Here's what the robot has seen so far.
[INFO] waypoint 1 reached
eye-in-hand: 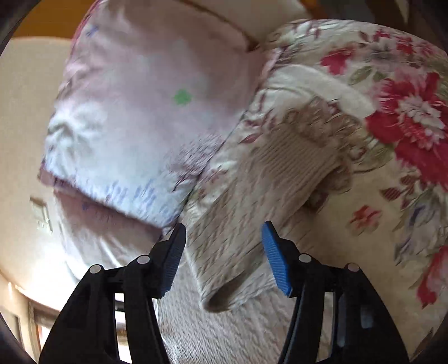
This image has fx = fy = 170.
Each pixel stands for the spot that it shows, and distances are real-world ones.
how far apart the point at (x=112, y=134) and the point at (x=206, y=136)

13.4 cm.

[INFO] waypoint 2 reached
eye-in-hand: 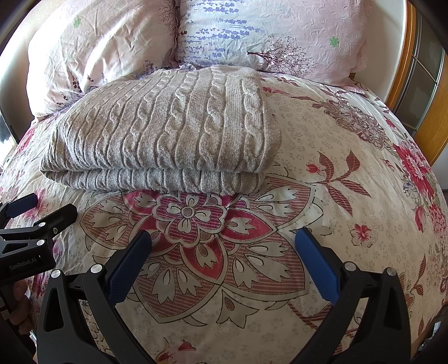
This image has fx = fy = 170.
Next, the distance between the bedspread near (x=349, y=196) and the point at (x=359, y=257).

5.6 cm.

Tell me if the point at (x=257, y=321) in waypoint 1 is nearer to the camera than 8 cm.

No.

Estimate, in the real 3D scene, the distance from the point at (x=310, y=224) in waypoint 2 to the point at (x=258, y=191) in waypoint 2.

4.8 cm.

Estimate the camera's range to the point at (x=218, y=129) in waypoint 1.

23.7 cm.

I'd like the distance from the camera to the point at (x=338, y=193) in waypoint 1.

12.0 cm.

